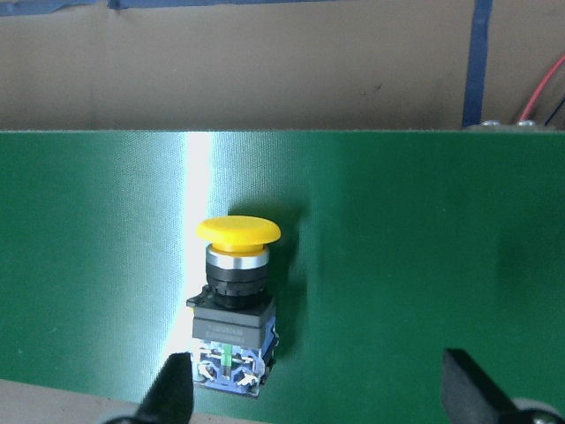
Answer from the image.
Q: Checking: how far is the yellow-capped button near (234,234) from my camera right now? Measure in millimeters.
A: Around 176 mm
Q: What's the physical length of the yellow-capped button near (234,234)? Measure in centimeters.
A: Around 3.8 cm
